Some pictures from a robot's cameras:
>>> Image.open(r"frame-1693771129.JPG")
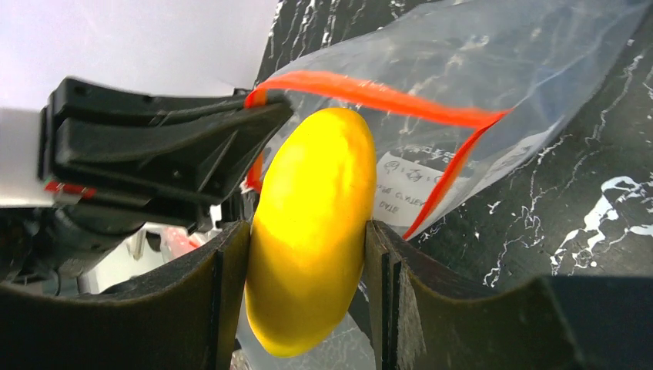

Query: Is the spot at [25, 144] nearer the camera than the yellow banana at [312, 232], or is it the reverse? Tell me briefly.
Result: The closer one is the yellow banana at [312, 232].
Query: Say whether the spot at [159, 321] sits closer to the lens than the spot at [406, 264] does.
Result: Yes.
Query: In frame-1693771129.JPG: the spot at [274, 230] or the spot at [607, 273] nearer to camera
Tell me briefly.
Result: Should be the spot at [274, 230].
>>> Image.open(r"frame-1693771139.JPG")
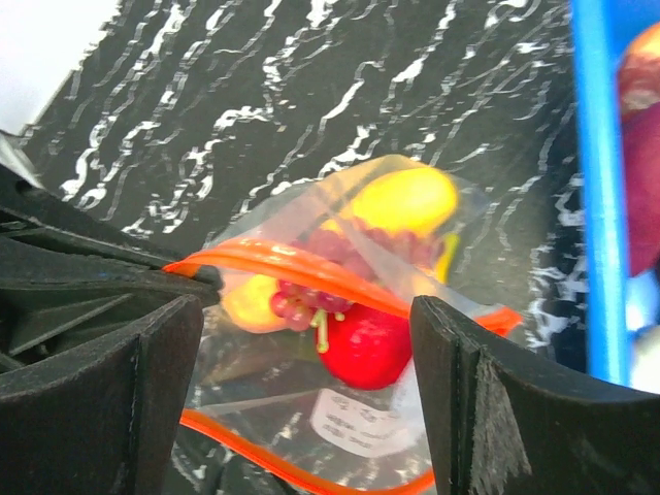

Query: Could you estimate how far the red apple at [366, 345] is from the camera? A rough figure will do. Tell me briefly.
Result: 282 millimetres.
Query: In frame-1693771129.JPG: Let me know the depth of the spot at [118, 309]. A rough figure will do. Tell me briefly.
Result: Somewhere near 51 millimetres.
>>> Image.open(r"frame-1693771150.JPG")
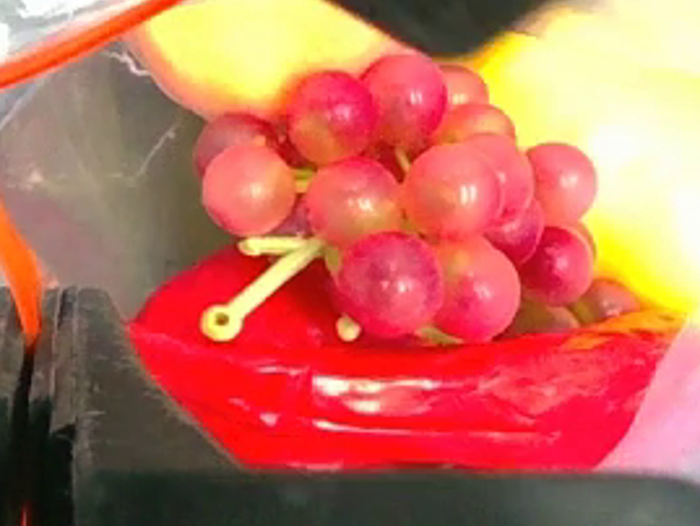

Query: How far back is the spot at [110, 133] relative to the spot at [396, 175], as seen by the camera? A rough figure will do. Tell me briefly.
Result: Roughly 102 millimetres farther from the camera.
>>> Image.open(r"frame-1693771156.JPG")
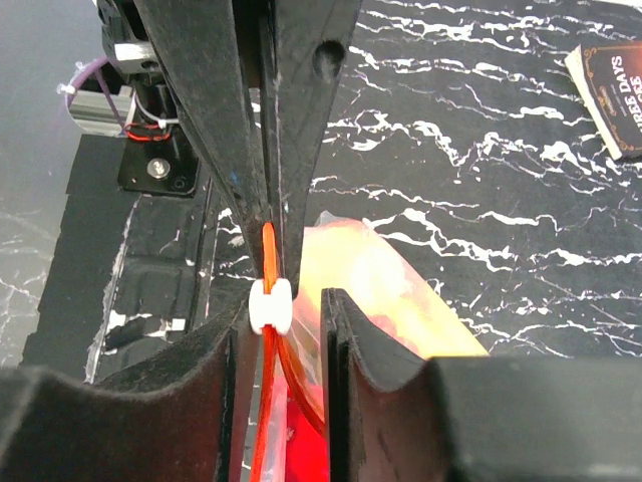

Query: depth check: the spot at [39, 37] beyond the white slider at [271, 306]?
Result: Yes.
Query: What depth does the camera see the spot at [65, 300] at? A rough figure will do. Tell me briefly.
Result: Close to 343 millimetres.
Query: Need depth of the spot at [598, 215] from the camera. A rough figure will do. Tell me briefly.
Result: I'd estimate 452 millimetres.
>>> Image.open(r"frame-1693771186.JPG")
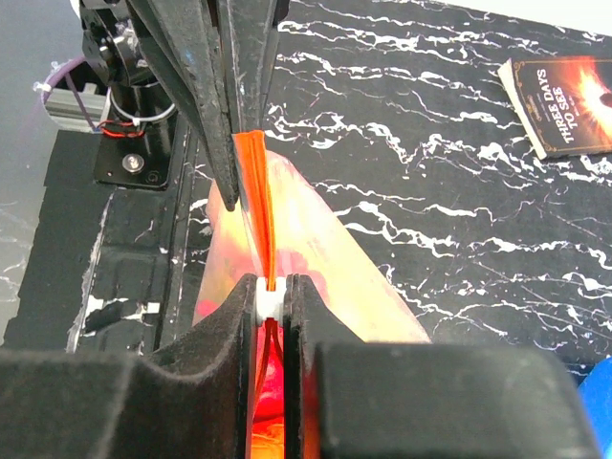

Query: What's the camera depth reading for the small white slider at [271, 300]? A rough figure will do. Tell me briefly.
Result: The camera is 125 millimetres from the small white slider at [271, 300].
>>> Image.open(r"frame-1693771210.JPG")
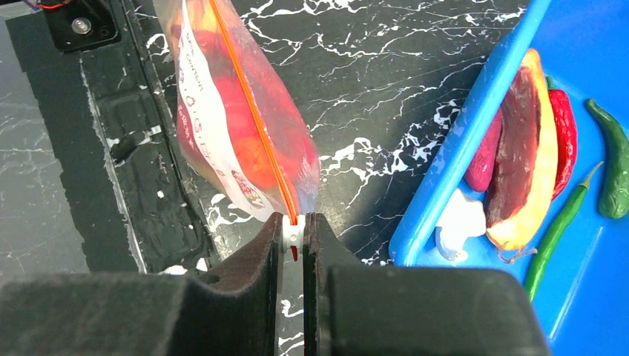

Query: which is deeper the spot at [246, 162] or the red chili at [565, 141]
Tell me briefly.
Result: The more distant is the red chili at [565, 141].
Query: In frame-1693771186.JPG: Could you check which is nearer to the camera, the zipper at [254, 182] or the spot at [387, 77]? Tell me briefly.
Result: The zipper at [254, 182] is nearer.
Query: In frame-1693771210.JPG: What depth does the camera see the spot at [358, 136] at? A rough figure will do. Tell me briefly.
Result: Looks like 398 millimetres.
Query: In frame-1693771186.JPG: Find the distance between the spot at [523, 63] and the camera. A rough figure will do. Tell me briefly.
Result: About 560 millimetres from the camera.
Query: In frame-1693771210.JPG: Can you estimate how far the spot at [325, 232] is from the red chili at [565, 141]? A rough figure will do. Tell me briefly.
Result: approx 428 millimetres
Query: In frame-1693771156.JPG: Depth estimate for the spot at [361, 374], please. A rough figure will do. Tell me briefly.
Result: Roughly 73 millimetres from the viewpoint.
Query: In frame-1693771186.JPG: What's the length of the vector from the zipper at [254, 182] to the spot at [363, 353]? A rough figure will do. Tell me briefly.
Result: I get 103 millimetres.
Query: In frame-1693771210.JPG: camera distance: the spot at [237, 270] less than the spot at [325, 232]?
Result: Yes.
